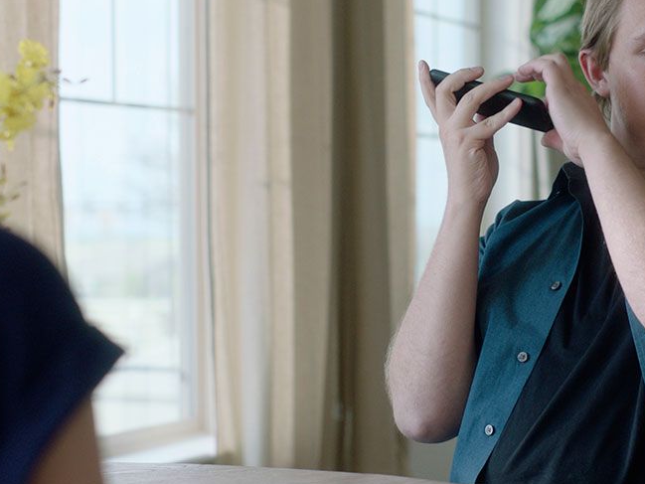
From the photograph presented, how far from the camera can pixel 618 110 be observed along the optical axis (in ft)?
5.96

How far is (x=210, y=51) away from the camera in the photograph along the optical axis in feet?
10.6

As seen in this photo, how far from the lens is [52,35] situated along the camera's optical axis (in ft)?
8.43

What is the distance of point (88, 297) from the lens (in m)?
3.06

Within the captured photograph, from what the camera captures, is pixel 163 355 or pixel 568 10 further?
pixel 568 10

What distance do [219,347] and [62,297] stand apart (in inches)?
103

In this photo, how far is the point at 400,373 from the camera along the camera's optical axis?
1.77 m

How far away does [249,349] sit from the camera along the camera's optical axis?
330 centimetres

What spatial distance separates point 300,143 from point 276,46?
0.84 ft

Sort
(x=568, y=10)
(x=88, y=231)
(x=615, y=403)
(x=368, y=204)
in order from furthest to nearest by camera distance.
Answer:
(x=568, y=10) > (x=368, y=204) > (x=88, y=231) > (x=615, y=403)

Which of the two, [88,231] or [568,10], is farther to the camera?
[568,10]

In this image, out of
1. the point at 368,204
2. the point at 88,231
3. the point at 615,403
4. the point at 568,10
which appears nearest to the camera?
the point at 615,403

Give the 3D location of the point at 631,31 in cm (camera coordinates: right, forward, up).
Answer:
(43, 179, 29)

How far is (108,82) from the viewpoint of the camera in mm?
3111

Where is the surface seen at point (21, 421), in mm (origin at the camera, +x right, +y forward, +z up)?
(-141, 618, -85)

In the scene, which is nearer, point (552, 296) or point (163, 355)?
point (552, 296)

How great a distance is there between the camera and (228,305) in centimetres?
325

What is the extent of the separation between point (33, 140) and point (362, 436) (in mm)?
1537

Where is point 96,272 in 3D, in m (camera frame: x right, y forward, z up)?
(-0.53, 3.07, -0.07)

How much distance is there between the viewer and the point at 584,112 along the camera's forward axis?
5.54 ft

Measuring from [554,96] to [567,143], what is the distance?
6 centimetres

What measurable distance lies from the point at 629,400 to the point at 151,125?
1.95 m

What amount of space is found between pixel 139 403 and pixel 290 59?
95 cm
